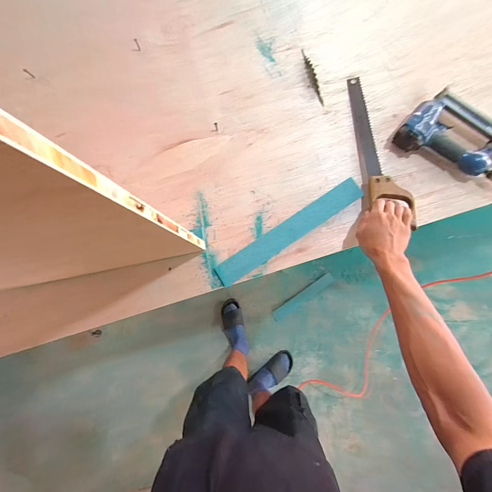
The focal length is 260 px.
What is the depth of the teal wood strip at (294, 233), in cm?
58.7
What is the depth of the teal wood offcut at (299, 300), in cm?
134.3
